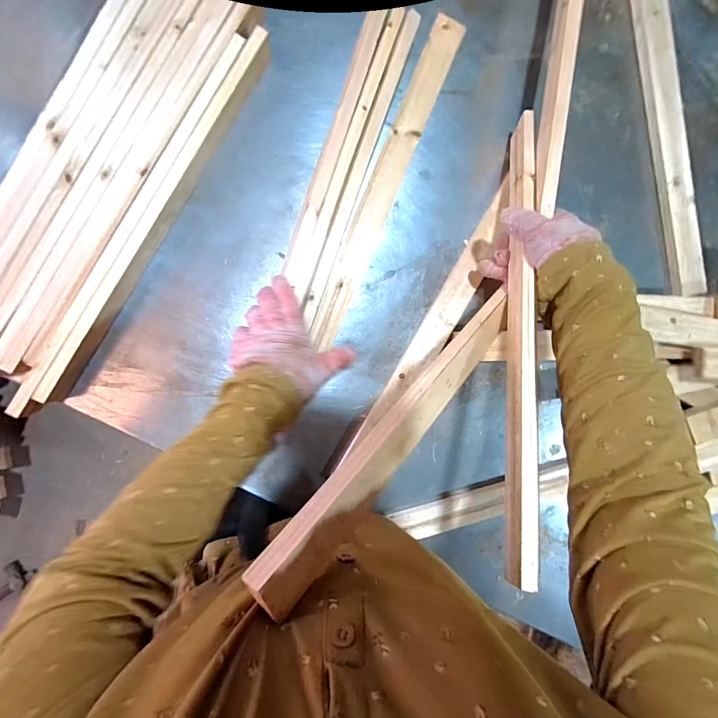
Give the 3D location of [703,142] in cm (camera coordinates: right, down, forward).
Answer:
(49.6, -31.2, 53.3)

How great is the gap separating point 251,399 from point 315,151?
330 millimetres

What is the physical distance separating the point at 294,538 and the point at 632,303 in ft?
1.076

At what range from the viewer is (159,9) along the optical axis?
0.390 m

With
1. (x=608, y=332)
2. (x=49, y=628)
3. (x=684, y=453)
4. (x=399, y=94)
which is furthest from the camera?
(x=399, y=94)

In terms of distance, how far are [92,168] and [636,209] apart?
706mm

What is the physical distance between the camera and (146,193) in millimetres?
409

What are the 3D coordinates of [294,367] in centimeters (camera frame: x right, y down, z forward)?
(-6.9, 0.9, 38.5)

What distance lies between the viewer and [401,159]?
465mm

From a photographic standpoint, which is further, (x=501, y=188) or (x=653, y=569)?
(x=501, y=188)

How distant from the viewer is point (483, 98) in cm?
49.2

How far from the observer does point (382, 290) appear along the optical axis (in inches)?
19.08

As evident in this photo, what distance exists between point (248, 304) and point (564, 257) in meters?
0.360

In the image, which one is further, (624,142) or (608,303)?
(624,142)

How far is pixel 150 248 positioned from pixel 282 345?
0.682ft

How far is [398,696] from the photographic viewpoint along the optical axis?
17.3 cm

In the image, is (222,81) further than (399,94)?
No

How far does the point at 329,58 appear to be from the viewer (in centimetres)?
49.7

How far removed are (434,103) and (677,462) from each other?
18.32 inches

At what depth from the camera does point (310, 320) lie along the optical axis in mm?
443

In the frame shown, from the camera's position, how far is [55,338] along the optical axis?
0.411 metres

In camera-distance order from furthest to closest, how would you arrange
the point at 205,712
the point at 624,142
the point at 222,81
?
the point at 624,142 → the point at 222,81 → the point at 205,712

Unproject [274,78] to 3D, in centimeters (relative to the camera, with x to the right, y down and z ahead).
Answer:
(-11.3, -37.4, 49.0)
